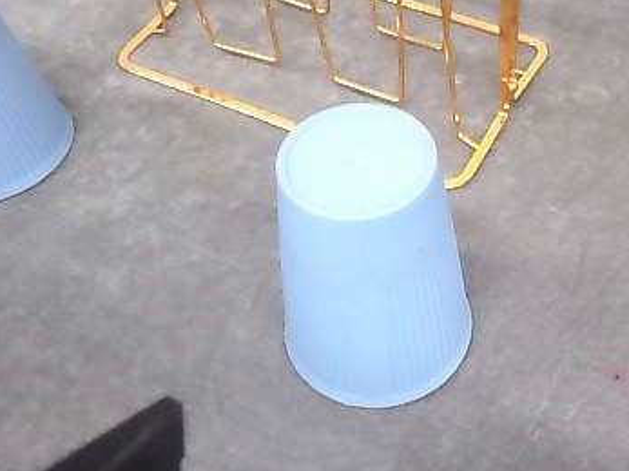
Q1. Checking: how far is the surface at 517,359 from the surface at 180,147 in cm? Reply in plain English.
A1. The distance is about 21.5 centimeters.

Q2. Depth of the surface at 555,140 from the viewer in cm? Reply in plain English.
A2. It's 42.0 centimeters away.

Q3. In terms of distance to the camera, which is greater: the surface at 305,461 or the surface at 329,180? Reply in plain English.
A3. the surface at 305,461

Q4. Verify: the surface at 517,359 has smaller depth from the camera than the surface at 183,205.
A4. yes

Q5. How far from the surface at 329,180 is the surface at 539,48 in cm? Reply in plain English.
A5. Roughly 24.4 centimeters.

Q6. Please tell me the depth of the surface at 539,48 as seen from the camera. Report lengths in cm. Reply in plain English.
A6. 46.4 centimeters from the camera.

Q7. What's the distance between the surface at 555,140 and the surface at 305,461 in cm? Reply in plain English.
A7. Roughly 21.1 centimeters in a straight line.

